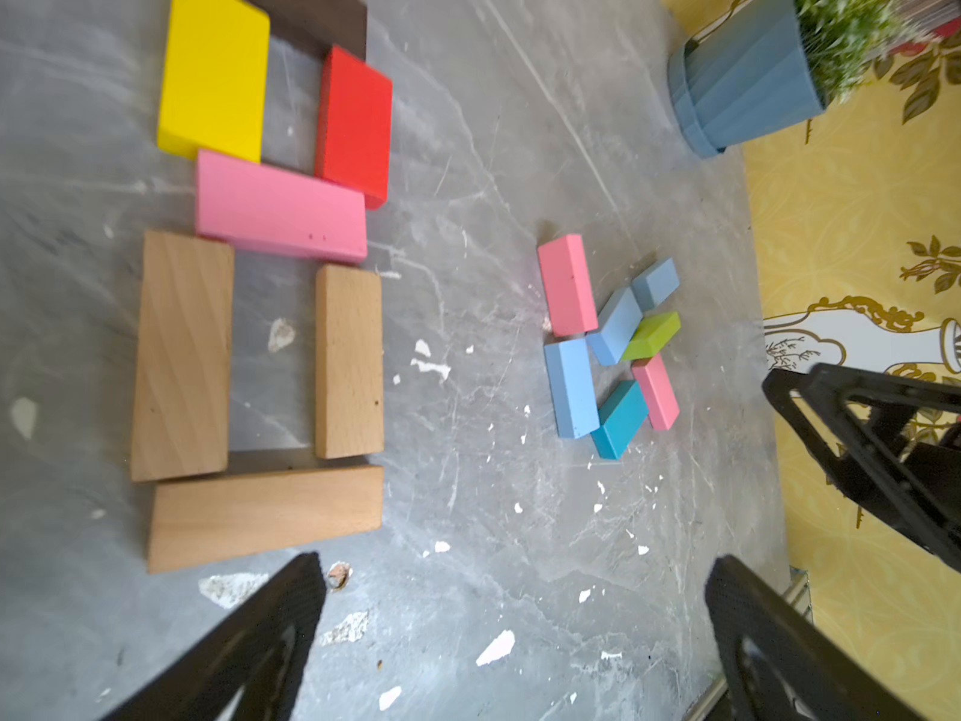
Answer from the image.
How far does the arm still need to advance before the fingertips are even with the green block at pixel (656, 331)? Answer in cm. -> 22.8 cm
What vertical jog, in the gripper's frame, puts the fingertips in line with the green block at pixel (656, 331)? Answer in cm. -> 4.6 cm down
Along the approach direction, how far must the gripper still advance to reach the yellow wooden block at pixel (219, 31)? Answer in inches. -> 4.8 in
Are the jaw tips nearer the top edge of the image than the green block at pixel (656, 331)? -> no
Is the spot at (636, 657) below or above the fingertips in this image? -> below
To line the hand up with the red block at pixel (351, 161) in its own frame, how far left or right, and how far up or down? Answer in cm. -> 7.1 cm left, 7.6 cm up
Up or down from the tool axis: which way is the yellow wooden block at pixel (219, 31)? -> up
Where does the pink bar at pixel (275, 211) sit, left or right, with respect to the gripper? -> left
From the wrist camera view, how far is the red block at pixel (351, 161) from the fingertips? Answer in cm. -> 17.0 cm
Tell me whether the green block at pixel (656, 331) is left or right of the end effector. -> right
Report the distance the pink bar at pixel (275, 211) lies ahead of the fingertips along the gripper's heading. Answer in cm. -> 10.0 cm
